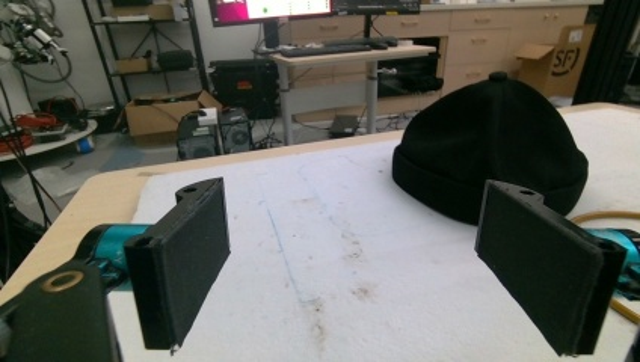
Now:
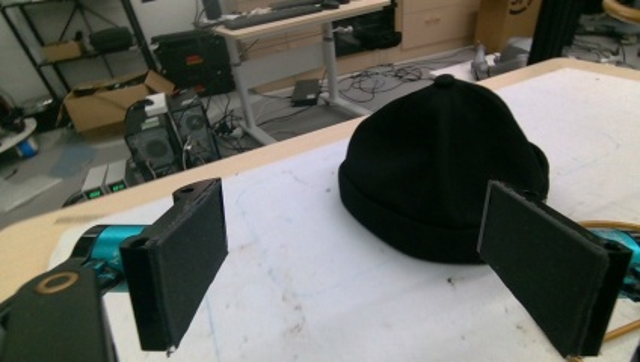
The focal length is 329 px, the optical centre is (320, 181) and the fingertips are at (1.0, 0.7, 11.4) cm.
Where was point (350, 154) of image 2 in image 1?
[406, 138]
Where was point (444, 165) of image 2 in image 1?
[494, 140]
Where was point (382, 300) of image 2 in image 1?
[431, 245]
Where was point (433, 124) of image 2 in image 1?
[486, 108]
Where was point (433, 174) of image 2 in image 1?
[483, 147]
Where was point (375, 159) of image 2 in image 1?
[429, 138]
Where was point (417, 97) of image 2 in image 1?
[472, 88]
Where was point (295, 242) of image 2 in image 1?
[351, 201]
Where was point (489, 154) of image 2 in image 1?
[535, 138]
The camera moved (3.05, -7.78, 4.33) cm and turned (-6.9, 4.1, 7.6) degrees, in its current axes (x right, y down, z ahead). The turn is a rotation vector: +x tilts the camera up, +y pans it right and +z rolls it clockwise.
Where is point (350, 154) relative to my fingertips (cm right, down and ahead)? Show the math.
Same point in image 1: (406, 138)
Lens distortion: small
With the camera's turn undone = (406, 138) rotated by (6.9, -4.1, -7.6) degrees = (374, 88)
Shift in y = 88 - 154 = -66 px
Pixels from centre = 88 - 181 = -93 px
Depth = (focal length * move down - pixels from centre * move ahead) / shift = (329 * (-7.78) - (-93) * 4.33) / (-66) = (-2559.62 - (-402.69)) / (-66) = -2156.93 / (-66) = 32.7 cm
Right of the camera = (x - centre x) * depth / focal length = (350 - 320) * 32.7 / 329 = 3.0 cm
Down from the camera = (y - centre y) * depth / focal length = (154 - 181) * 32.7 / 329 = -2.7 cm
Offset = (right, down, depth) - fingertips = (3.0, -2.7, 32.7) - (1.0, 0.7, 11.4) = (2.0, -3.4, 21.3) cm
If I closed now, would that point be between the fingertips? no
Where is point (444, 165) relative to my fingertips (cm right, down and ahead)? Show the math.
Same point in image 1: (494, 140)
Lens distortion: small
With the camera's turn undone = (494, 140) rotated by (6.9, -4.1, -7.6) degrees = (460, 80)
Shift in y = 80 - 165 = -85 px
Pixels from centre = 80 - 181 = -101 px
Depth = (focal length * move down - pixels from centre * move ahead) / shift = (329 * (-7.78) - (-101) * 4.33) / (-85) = (-2559.62 - (-437.33)) / (-85) = -2122.29 / (-85) = 25.0 cm
Right of the camera = (x - centre x) * depth / focal length = (444 - 320) * 25.0 / 329 = 9.4 cm
Down from the camera = (y - centre y) * depth / focal length = (165 - 181) * 25.0 / 329 = -1.2 cm
Offset = (right, down, depth) - fingertips = (9.4, -1.2, 25.0) - (1.0, 0.7, 11.4) = (8.4, -1.9, 13.6) cm
If I closed now, would that point be between the fingertips? no
